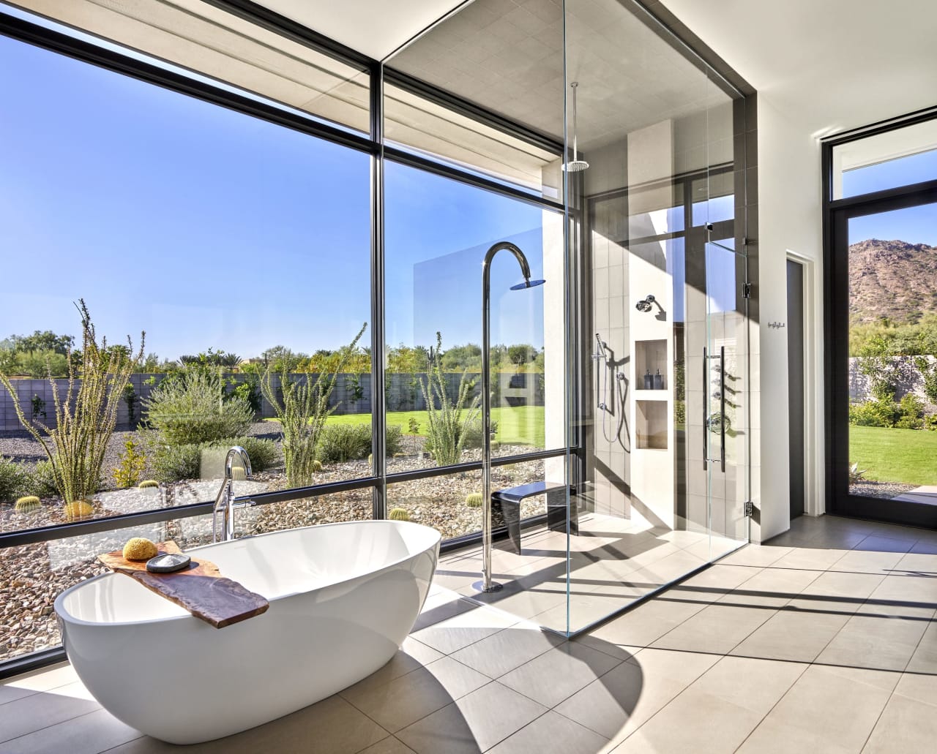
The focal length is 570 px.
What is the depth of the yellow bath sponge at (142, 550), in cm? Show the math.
Endpoints: (122, 549), (158, 549)
Real span ≈ 14.1 cm
Span in pixels = 158 − 122 = 36 px
Depth = focal length × real span ÷ span in pixels = 570 × 14.1 ÷ 36 = 223.2 cm
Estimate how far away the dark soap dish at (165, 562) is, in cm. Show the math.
Endpoints: (146, 563), (190, 563)
Real span ≈ 17.0 cm
Span in pixels = 190 − 146 = 44 px
Depth = focal length × real span ÷ span in pixels = 570 × 17.0 ÷ 44 = 220.2 cm
